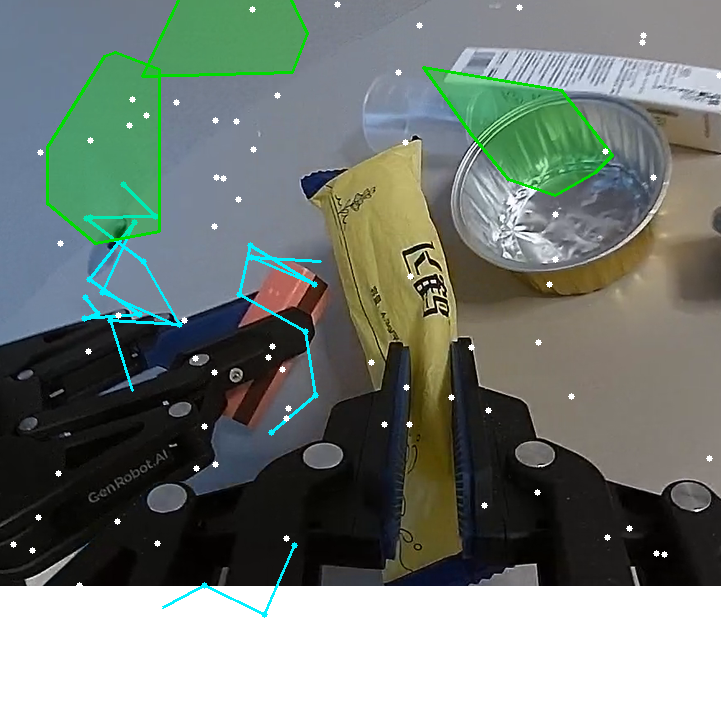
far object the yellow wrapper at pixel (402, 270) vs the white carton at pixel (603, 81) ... The white carton.
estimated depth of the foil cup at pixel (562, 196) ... 196mm.
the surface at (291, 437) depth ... 215mm.
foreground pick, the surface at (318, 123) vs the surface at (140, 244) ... The surface at (318, 123).
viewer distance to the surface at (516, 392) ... 171mm.
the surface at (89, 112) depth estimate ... 355mm.
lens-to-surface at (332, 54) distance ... 366mm.
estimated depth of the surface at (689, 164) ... 169mm.
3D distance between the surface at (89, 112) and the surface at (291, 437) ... 316mm.
